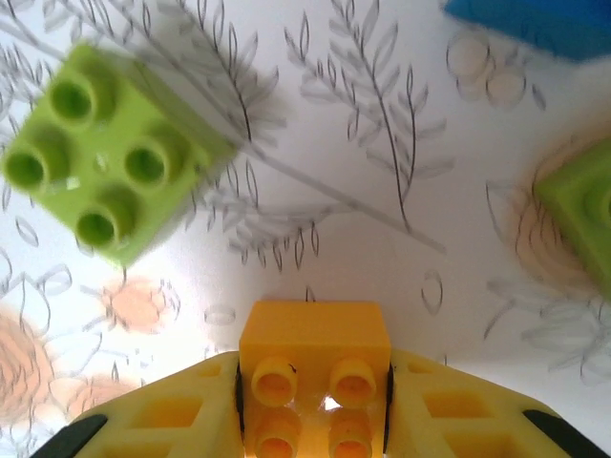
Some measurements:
[request] Between the lime brick located at (104, 162) and the orange brick located at (313, 334), how far is it? A rough figure will do. Use a full sentence.
[reply] The distance from the orange brick located at (313, 334) to the lime brick located at (104, 162) is 0.05 m.
[request] depth from camera for the lime brick located at (104, 162)
A rough figure will do. Use a full sentence.
[reply] The estimated depth of the lime brick located at (104, 162) from the camera is 0.07 m.
[request] If I'm looking through this camera, how far away is the blue brick located at (535, 24)? A rough figure will do. Use a full sentence.
[reply] The blue brick located at (535, 24) is at a depth of 0.07 m.
[request] how far between pixel (475, 260) and pixel (413, 429)
A rough figure will do. Use a full sentence.
[reply] The actual distance between pixel (475, 260) and pixel (413, 429) is close to 0.04 m.
[request] Is the orange brick located at (313, 334) set back farther from the camera than pixel (145, 308)? True or false?
[reply] False
[request] Camera distance of pixel (475, 260)? A rough figure will do. Use a full sentence.
[reply] The camera sees pixel (475, 260) at a depth of 0.09 m.
[request] What's the depth of pixel (221, 92) in this frame? A rough figure will do. Use a full sentence.
[reply] The depth of pixel (221, 92) is 0.08 m.
[request] What's the range from the camera to pixel (49, 170)? A rough figure will do. Use a full sentence.
[reply] From where the picture was taken, pixel (49, 170) is about 0.07 m away.
